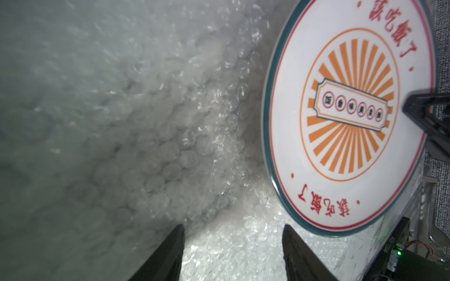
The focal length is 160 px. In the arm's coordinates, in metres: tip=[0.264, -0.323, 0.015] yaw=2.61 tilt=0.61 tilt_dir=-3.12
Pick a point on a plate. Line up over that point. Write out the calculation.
Plate: pixel (345, 116)
Where the gripper would land: (224, 225)
Offset right in the image ~ 0.097 m
Offset up in the image ~ 0.063 m
Image right, in the arm's axes = (cos(yaw), sin(yaw)) = (cos(2.61), sin(2.61)) = (-0.862, 0.507)
Image up, in the arm's axes = (-sin(yaw), cos(yaw)) = (-0.507, -0.862)
Move = offset right * image right + offset up * image up = 0.097 * (-0.862, 0.507) + 0.063 * (-0.507, -0.862) = (-0.116, -0.005) m
Goal = tip + move = (0.264, -0.323) + (-0.116, -0.005) = (0.148, -0.328) m
Length of the move = sqrt((-0.116)**2 + (-0.005)**2) = 0.116 m
Lined up before the move (within 0.02 m)? 0.116 >= 0.02, so no
